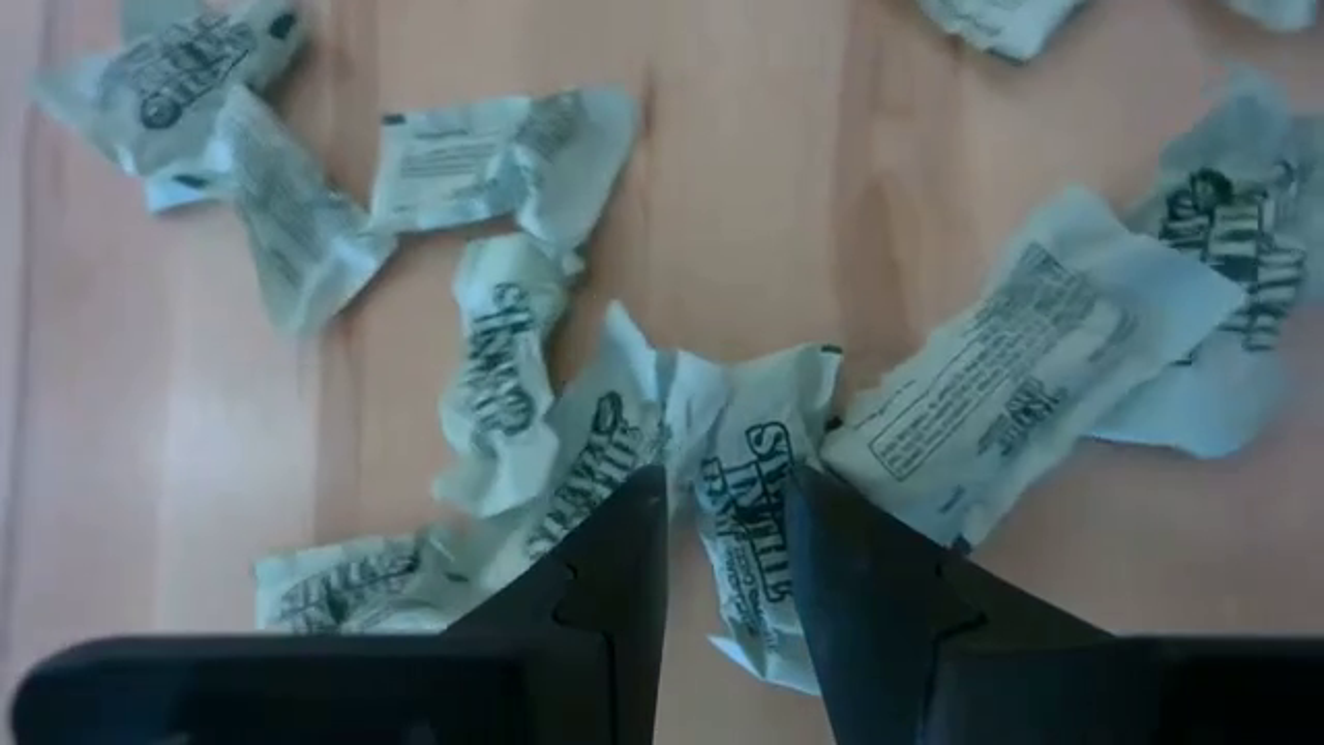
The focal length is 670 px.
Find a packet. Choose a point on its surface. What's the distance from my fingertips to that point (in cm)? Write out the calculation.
Where the fingertips would meet: pixel (730, 496), depth ≈ 11.0 cm
Packet: pixel (1097, 309), depth ≈ 9.5 cm
Forward = object depth − fingertip depth = 9.5 − 11.0 = -1.5 cm
Right of the fingertips ≈ 5.1 cm
Down from the fingertips ≈ -2.9 cm
Straight-line distance = √(forward² + right² + down²) = √((-1.5)² + 5.1² + (-2.9)²) = 6.1 cm
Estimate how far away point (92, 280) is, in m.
0.165
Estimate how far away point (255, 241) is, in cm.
13.8
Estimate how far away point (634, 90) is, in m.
0.129
